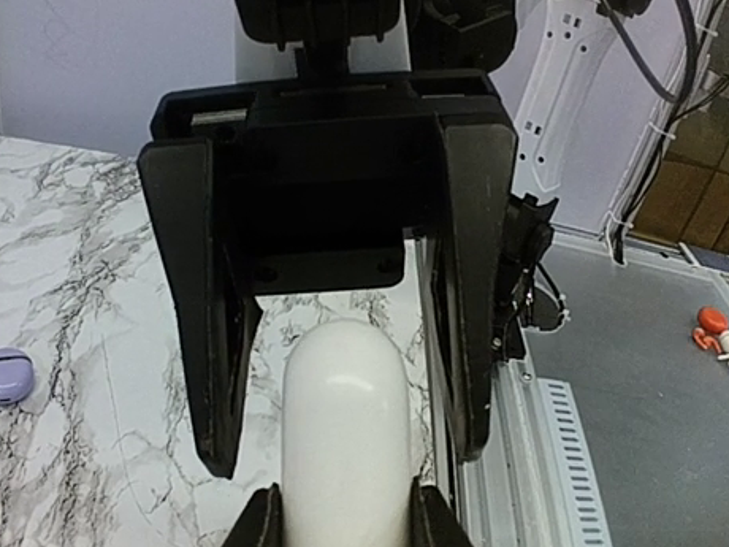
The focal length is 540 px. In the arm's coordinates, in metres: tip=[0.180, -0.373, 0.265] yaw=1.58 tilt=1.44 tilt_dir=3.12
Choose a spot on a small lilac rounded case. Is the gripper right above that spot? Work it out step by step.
Small lilac rounded case: at (5, 373)
Going straight down, the gripper lands at: (346, 511)
Error right in the picture: about -0.224 m
Error up in the picture: about 0.189 m
Picture right, in the arm's axes = (cos(yaw), sin(yaw)) = (cos(1.58), sin(1.58)) = (-0.009, 1.000)
Picture up, in the arm's axes = (-sin(yaw), cos(yaw)) = (-1.000, -0.009)
Move = error right * picture right + error up * picture up = -0.224 * (-0.009, 1.000) + 0.189 * (-1.000, -0.009) = (-0.187, -0.226) m
Goal = tip + move = (0.180, -0.373) + (-0.187, -0.226) = (-0.007, -0.599) m
Length of the move = sqrt((-0.187)^2 + (-0.226)^2) = 0.293 m
Lined up (within 0.02 m)? 0.293 >= 0.02, so no
